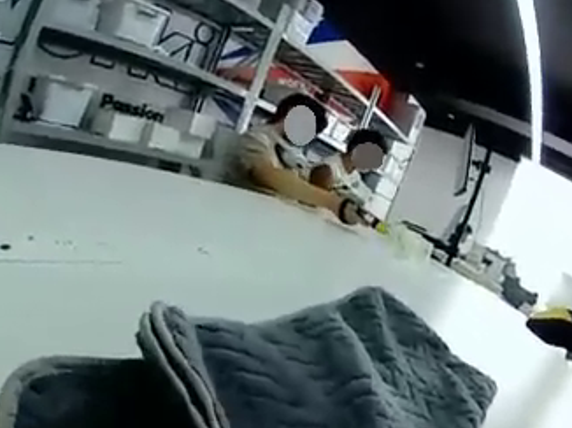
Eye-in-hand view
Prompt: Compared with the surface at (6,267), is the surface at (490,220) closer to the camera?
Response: No.

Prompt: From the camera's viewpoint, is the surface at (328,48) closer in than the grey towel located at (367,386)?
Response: No.

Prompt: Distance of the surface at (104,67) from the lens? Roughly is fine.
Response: 229 cm.

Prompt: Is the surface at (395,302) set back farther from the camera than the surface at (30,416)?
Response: Yes.

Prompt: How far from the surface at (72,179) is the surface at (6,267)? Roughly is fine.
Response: 38 cm.

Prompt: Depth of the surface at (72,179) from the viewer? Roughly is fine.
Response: 56 cm.

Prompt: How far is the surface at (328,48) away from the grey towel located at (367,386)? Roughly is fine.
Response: 422 cm.

